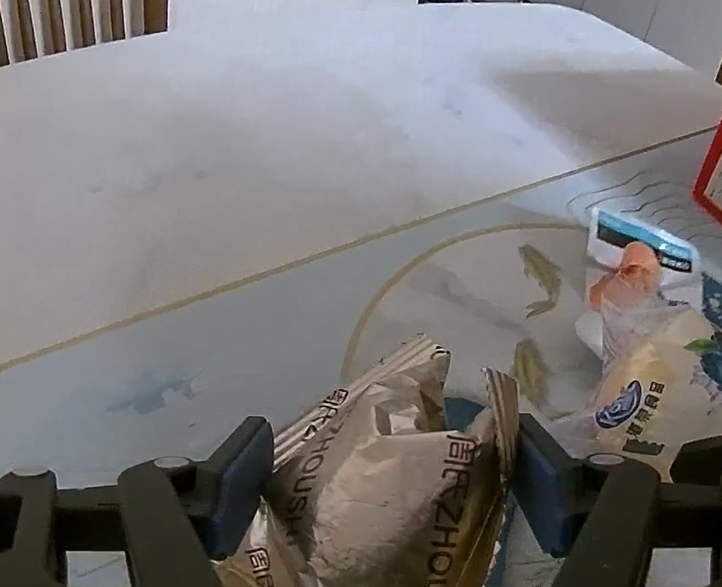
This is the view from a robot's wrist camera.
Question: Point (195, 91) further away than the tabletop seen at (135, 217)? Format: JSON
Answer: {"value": true}

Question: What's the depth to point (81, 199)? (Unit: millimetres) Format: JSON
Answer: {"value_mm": 326}

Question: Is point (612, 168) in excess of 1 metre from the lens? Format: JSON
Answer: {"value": false}

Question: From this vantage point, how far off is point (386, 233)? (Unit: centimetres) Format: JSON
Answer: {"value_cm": 33.3}

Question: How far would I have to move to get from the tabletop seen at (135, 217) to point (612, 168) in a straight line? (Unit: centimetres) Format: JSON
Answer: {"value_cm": 30.6}

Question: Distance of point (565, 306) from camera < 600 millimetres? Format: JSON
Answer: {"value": true}

